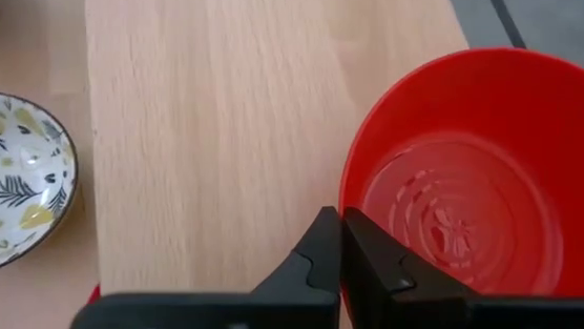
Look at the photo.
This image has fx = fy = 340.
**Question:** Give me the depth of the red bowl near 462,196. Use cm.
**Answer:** It's about 15.0 cm away.

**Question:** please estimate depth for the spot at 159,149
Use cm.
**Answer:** 15.4 cm from the camera.

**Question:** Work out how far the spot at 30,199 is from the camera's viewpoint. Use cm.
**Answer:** Roughly 25.8 cm from the viewpoint.

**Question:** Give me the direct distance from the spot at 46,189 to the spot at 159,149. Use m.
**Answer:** Just about 0.166 m.

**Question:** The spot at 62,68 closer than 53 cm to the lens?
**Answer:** yes

